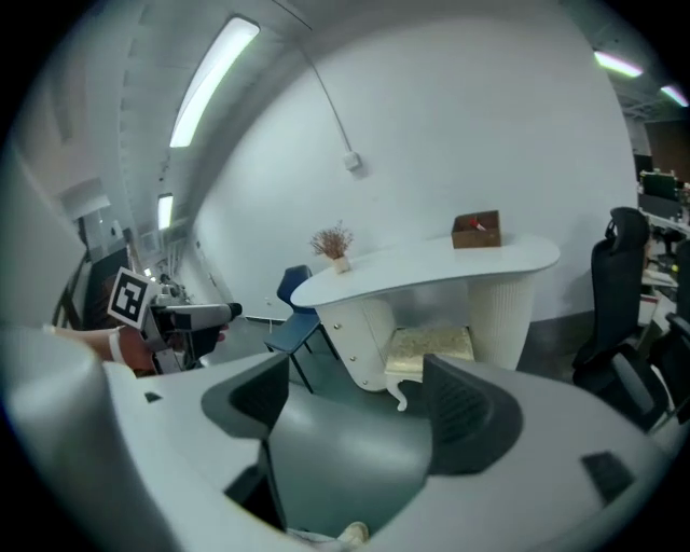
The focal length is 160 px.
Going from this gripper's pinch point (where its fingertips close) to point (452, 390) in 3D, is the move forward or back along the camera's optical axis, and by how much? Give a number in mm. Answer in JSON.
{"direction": "back", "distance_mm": 51}

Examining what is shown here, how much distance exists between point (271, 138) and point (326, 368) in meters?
1.989

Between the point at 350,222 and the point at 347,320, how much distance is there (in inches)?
27.22

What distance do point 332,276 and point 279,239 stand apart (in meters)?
0.894

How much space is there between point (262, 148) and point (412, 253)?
1.524 m

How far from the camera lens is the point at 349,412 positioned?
2.702ft

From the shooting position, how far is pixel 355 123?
0.792 metres

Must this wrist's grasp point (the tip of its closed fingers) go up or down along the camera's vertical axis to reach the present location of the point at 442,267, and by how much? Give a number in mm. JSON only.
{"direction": "up", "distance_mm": 73}

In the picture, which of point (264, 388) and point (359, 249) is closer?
point (264, 388)

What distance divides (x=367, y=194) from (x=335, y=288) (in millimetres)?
653

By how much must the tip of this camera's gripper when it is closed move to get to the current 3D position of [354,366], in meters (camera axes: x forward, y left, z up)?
(0.728, -0.040, -0.465)

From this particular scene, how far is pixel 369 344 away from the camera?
0.771 m

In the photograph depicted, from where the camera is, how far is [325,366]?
1.257 meters

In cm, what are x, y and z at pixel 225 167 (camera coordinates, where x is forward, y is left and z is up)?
(142.8, 143.1, 124.0)

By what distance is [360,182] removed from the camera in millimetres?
959

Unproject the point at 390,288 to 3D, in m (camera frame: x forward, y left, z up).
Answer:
(0.546, -0.147, -0.051)

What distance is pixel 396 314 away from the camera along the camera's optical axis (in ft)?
4.103

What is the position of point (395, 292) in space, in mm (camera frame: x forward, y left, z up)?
(1176, -349, -143)

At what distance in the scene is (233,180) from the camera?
145.2cm

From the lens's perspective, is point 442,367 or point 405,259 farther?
point 405,259

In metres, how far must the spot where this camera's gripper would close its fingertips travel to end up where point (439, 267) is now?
0.551

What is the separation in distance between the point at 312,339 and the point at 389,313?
1135mm

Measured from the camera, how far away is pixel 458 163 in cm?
67.6

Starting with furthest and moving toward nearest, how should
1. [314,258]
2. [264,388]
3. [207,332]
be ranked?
[314,258], [207,332], [264,388]

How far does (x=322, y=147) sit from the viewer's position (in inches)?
37.07

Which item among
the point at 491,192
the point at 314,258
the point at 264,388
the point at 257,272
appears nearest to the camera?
the point at 264,388

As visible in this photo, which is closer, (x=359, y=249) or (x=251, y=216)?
(x=359, y=249)
